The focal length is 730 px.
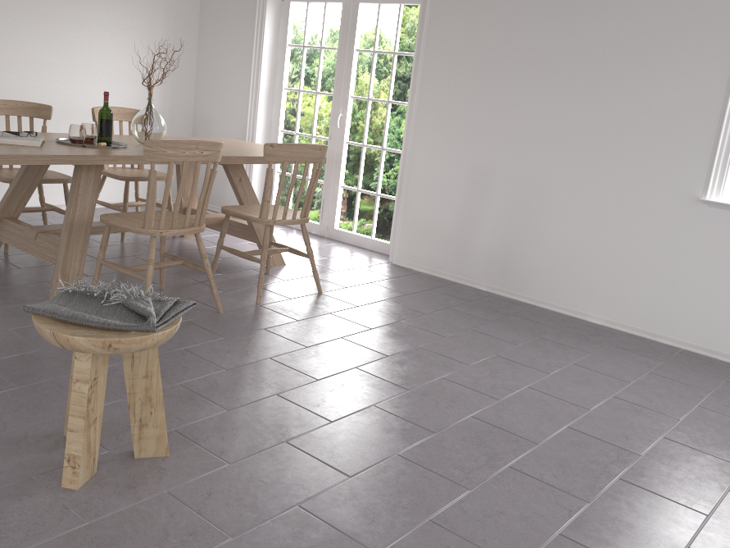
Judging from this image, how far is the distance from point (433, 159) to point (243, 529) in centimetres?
354

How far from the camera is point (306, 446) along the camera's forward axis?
2537mm

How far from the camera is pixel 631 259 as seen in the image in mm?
4347

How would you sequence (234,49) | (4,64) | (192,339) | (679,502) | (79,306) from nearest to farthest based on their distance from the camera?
(79,306) → (679,502) → (192,339) → (4,64) → (234,49)

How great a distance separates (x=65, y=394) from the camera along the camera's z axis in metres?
2.70

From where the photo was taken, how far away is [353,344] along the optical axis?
362 centimetres

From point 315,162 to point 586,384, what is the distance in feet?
6.23

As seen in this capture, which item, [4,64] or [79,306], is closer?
[79,306]

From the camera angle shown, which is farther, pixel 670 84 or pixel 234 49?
pixel 234 49

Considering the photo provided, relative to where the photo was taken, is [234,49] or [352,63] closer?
[352,63]

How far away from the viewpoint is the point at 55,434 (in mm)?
2404

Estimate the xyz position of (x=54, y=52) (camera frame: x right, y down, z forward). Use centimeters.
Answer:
(-240, -171, 555)

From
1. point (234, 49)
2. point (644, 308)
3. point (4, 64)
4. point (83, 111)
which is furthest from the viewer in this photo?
point (234, 49)

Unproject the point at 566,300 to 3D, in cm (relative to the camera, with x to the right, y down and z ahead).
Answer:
(128, 17, 463)

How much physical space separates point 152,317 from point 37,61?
4.20 meters

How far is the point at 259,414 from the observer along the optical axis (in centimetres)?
273

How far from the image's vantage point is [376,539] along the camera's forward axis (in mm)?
2065

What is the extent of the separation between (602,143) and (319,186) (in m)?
2.51

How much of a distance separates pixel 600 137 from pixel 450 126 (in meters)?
1.06

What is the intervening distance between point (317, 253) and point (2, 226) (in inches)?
85.2

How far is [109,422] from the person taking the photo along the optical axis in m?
2.53

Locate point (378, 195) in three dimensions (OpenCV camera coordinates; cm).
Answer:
(10, -62, 572)

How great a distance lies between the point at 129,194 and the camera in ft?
20.9
